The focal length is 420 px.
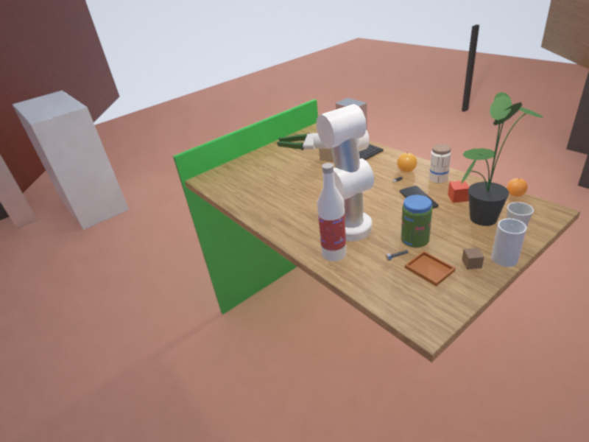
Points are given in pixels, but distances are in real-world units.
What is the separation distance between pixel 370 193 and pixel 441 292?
52.9 cm

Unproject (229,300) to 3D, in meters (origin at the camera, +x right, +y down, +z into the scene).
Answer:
(-0.348, 0.427, 2.221)

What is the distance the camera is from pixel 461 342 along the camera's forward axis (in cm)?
192.4

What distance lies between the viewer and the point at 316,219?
142.6cm

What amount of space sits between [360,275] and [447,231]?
1.101 ft

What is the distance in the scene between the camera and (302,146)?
159.9 centimetres

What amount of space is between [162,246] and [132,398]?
1.13 meters

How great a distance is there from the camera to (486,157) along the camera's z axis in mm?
1215

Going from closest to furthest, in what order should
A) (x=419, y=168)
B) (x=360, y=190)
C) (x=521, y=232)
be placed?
1. (x=521, y=232)
2. (x=360, y=190)
3. (x=419, y=168)

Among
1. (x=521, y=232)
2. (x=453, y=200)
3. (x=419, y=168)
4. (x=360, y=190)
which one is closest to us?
(x=521, y=232)

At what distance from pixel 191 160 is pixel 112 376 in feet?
3.65

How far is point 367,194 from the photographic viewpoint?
152.4 cm

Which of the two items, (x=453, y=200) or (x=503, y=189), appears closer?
(x=503, y=189)

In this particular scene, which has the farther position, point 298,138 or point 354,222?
point 298,138

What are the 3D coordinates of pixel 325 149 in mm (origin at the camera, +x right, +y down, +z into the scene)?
(131, -297, 1738)

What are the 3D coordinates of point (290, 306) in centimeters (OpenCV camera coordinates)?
(-2.2, 45.6, 222.7)

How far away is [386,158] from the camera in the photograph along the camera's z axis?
1729 millimetres

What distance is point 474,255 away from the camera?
1132mm

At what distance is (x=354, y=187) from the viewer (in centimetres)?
120.6

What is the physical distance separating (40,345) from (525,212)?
235.0 centimetres

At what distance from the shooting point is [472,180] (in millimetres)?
1522

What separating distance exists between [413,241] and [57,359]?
74.77 inches

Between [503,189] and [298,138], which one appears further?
[298,138]
